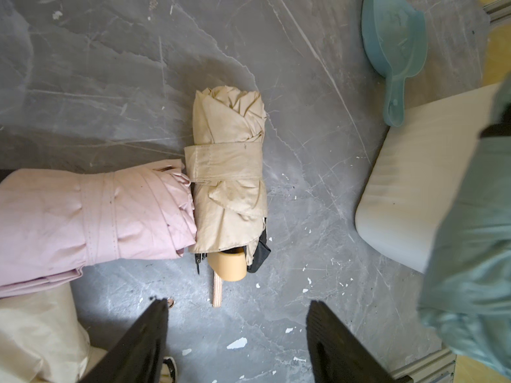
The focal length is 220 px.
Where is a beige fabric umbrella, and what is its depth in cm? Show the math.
Location: (225, 158)
Endpoints: (189, 176), (262, 175)
Size in the image = sqrt((262 - 189)^2 + (176 - 175)^2) = 73 px
Physical size: about 6.4 cm
Depth = focal length * physical size / size in the image = 220 * 6.4 / 73 = 19.3 cm
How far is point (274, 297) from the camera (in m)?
0.280
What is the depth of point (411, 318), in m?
0.432
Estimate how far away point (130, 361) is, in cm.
6.6
